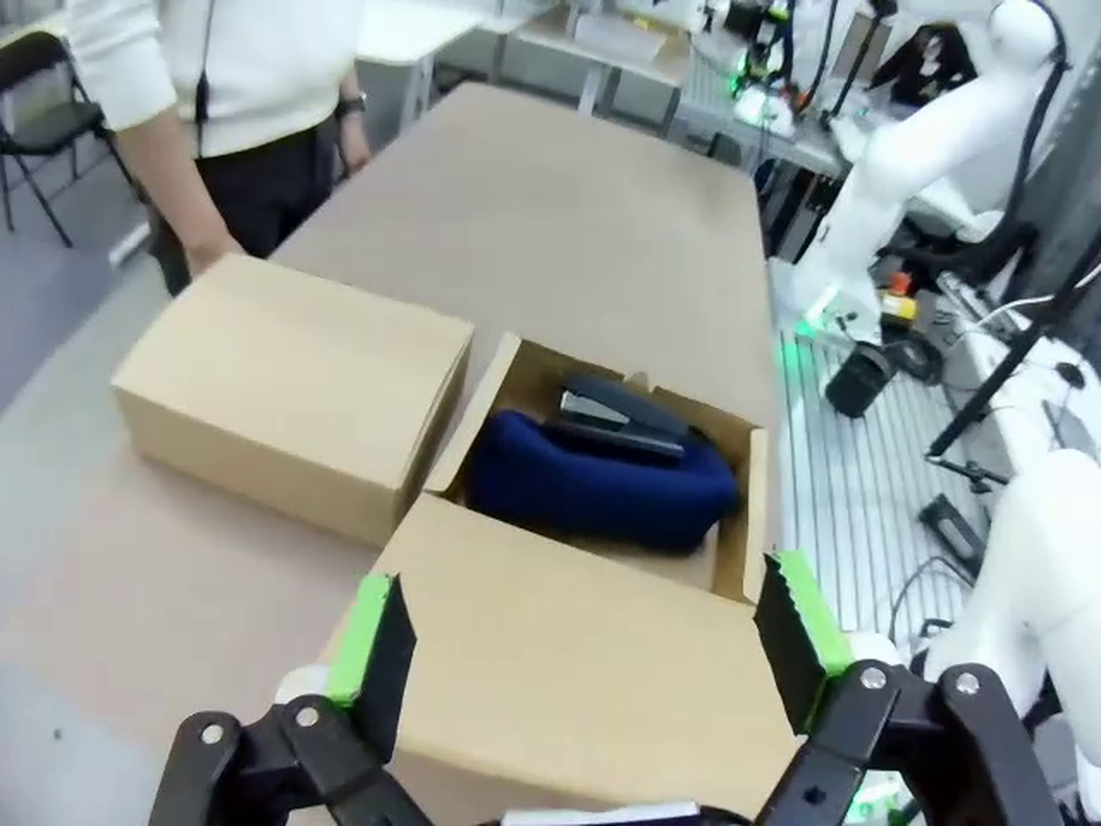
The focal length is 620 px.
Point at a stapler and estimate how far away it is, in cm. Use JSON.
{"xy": [606, 420], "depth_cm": 51.9}
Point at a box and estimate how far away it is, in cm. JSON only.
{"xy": [300, 391], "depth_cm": 42.1}
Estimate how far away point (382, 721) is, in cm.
10.4
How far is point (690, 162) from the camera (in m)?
1.081
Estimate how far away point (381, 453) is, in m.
0.407
